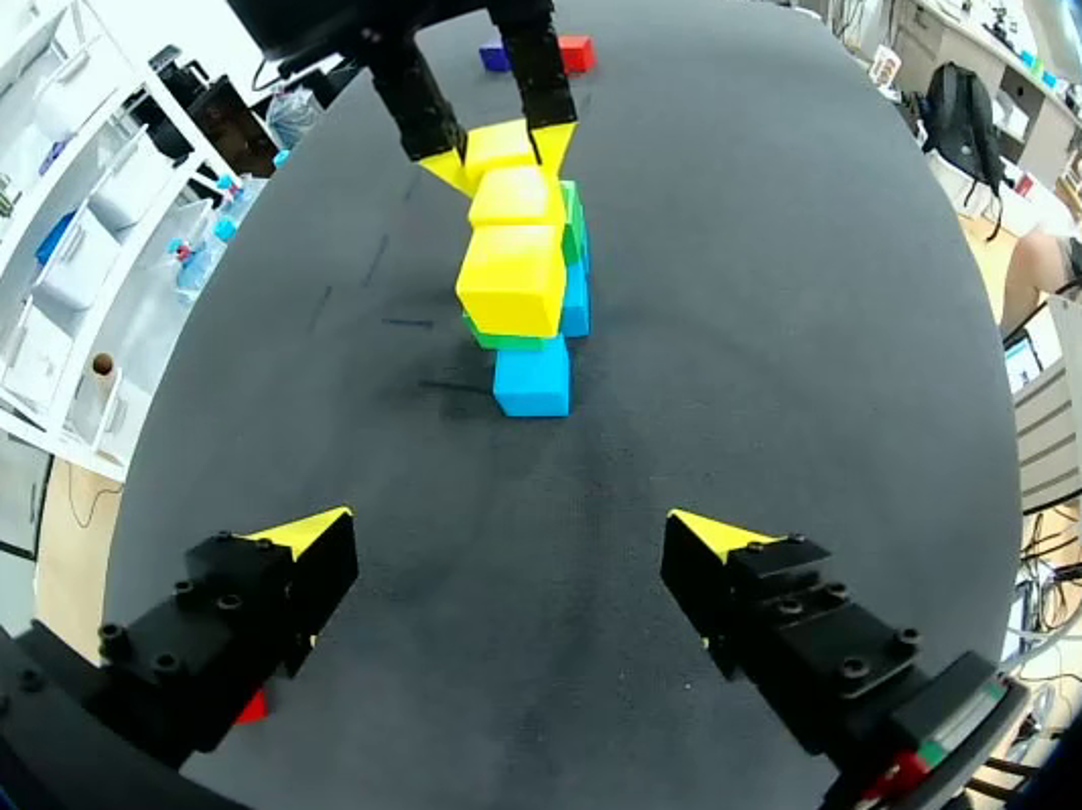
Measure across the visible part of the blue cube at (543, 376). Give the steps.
True span ≈ 3.2 cm
Edge pixels: (496, 376), (569, 376)
Span in the image = 569 − 496 = 73 px
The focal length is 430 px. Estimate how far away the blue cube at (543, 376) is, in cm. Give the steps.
Depth = focal length × true span ÷ span in the image = 430 × 3.2 ÷ 73 = 18.8 cm
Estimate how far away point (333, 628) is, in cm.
18.0
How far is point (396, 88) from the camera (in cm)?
14.2
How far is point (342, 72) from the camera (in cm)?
186.6
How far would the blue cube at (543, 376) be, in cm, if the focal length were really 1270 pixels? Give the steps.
Depth = focal length × true span ÷ span in the image = 1270 × 3.2 ÷ 73 = 55.7 cm
